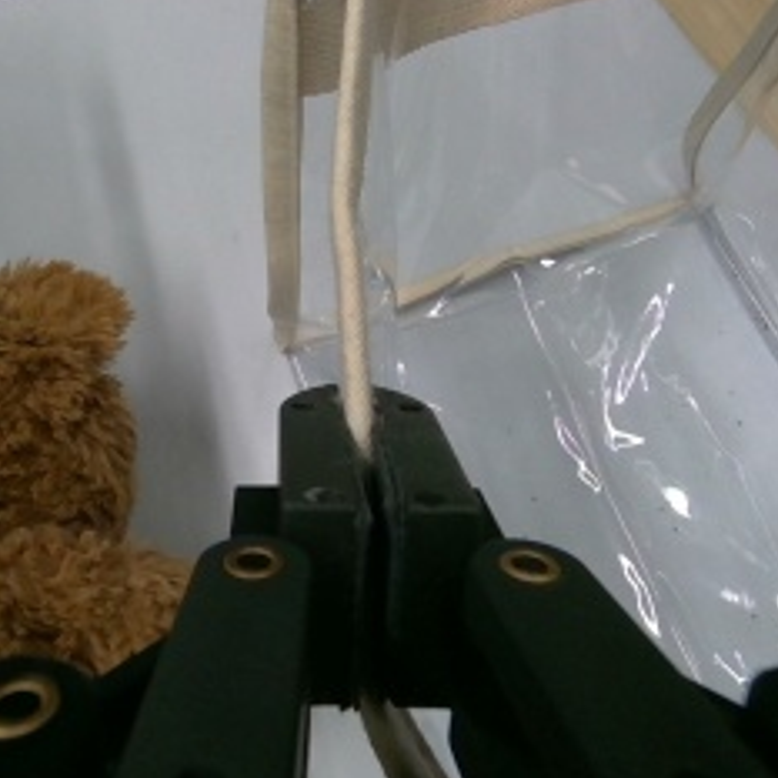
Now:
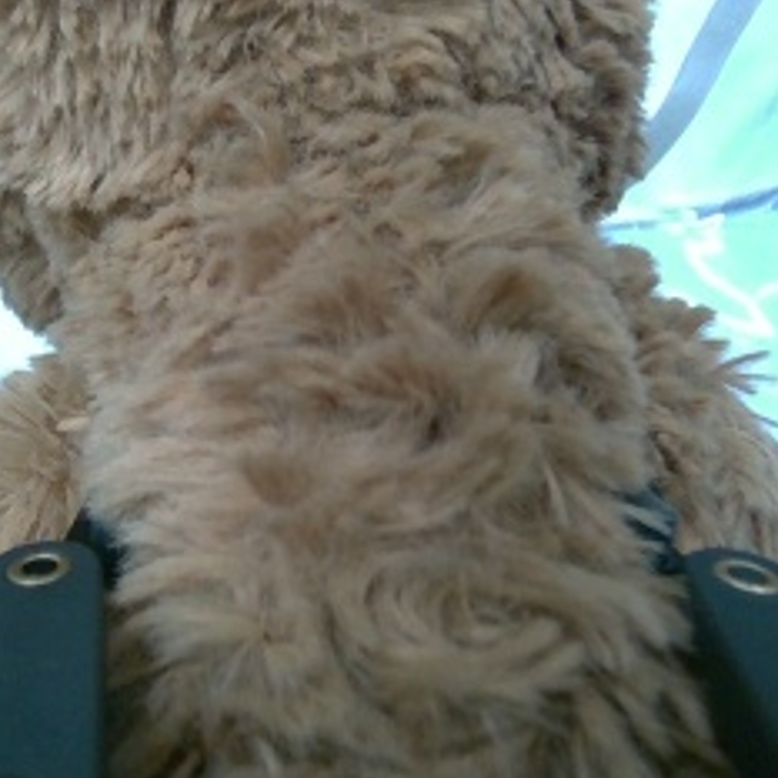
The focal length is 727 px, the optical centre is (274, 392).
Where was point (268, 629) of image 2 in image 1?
out of view
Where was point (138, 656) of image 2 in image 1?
out of view
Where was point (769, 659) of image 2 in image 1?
on the gripper
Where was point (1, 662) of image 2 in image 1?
on the gripper
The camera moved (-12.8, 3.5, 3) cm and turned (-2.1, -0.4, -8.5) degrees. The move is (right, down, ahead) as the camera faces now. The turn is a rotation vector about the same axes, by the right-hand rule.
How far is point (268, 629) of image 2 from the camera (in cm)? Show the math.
Same point in image 1: out of view, so can't triangulate
Depth by eye ≈ 6.6 cm
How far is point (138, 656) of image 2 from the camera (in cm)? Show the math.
Same point in image 1: out of view, so can't triangulate
Depth by eye ≈ 6.8 cm
